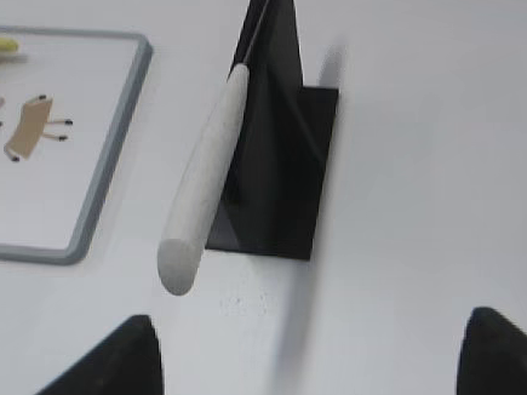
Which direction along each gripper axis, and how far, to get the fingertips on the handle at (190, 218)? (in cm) Shift 5.3 cm left, 3.1 cm down and 15.1 cm forward.
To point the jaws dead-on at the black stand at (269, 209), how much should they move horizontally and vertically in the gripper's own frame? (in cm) Shift 2.4 cm left and 7.6 cm down.
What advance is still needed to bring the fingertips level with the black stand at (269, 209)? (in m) Around 0.273 m to go.
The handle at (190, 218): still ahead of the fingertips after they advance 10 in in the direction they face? no
